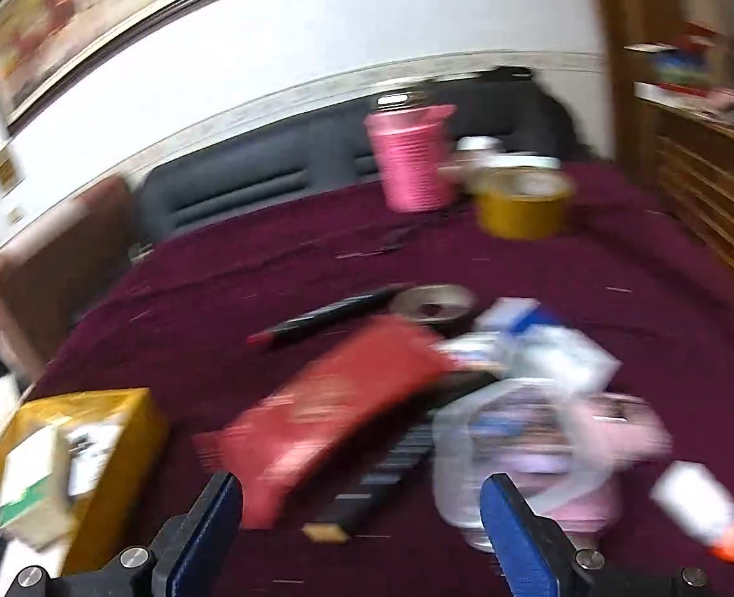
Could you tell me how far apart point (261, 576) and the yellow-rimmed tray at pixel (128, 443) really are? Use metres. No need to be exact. 0.15 metres.
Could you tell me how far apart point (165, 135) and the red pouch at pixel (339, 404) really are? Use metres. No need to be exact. 1.89 metres.
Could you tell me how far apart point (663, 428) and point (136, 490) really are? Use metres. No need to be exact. 0.38 metres.
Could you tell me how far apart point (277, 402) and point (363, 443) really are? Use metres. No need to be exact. 0.07 metres.
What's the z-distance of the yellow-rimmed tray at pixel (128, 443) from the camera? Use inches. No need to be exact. 10 inches.
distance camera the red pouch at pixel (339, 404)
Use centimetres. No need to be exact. 24 centimetres.
